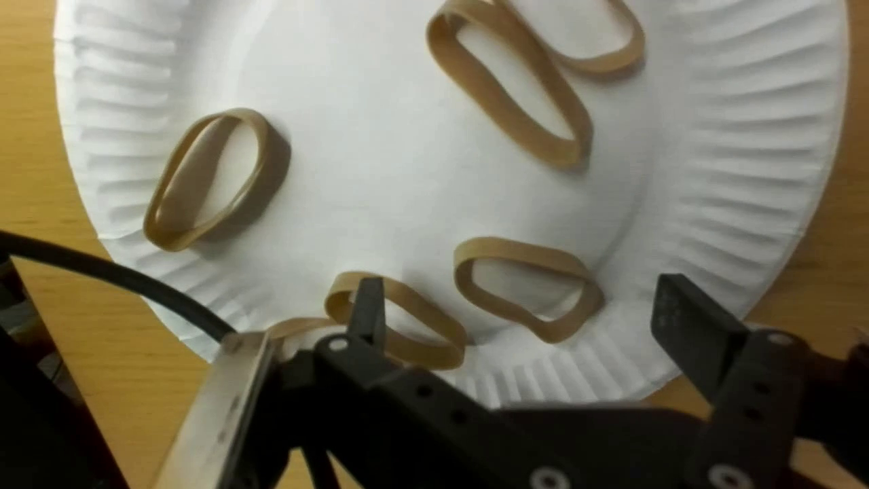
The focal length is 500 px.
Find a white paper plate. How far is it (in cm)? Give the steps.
Position in the image: (692, 201)
Edge pixels: (84, 203), (817, 203)
Span in the image = 817 − 84 = 733 px
Physical span ≈ 23.4 cm
Depth = focal length × physical span ÷ span in the image = 500 × 23.4 ÷ 733 = 16.0 cm
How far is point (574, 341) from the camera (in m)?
0.182
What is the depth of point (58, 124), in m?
0.168
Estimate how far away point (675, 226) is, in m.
0.161
